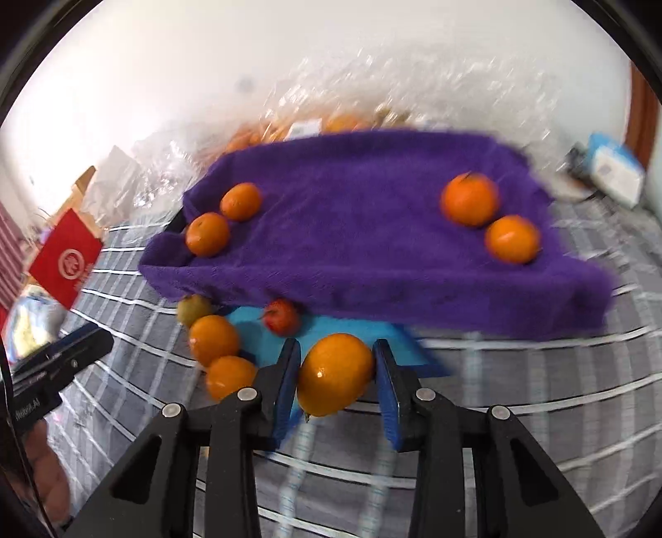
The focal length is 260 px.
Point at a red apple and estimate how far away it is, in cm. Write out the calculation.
Pixel: (281, 318)
Edges: (268, 304), (296, 332)
Size in pixels = sqrt((296 - 268)^2 + (332 - 304)^2) = 40 px
Real size: about 2.4 cm
Distance = focal length * real size / size in pixels = 260 * 2.4 / 40 = 15.6 cm
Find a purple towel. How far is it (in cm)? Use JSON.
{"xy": [350, 234], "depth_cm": 19.3}
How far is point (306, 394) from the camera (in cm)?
9.9
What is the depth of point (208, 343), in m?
0.136
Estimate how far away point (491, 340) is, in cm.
12.6
